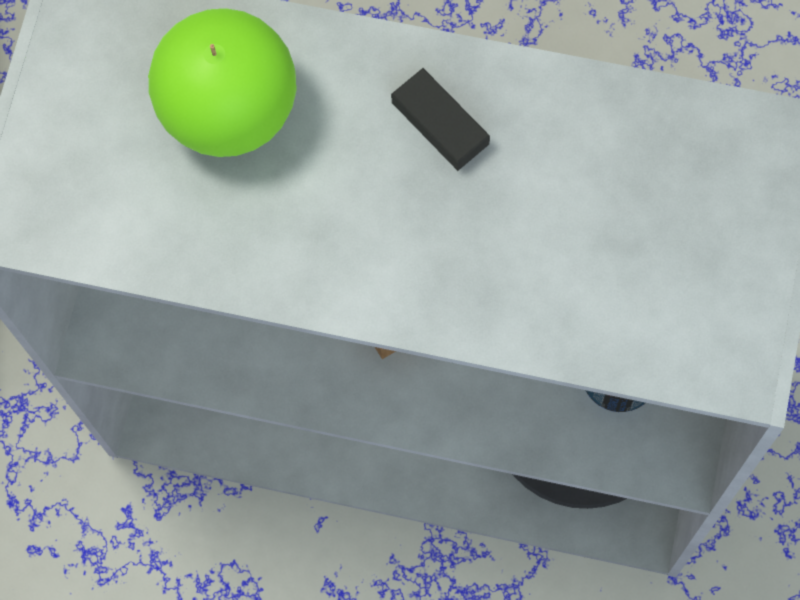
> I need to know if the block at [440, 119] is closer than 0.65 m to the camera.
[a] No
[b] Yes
[a]
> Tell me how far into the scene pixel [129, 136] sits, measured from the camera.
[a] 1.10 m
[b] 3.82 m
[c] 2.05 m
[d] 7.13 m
[a]
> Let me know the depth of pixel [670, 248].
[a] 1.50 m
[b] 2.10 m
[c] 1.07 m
[c]
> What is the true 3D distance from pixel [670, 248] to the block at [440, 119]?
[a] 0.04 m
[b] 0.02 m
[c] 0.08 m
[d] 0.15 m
[d]
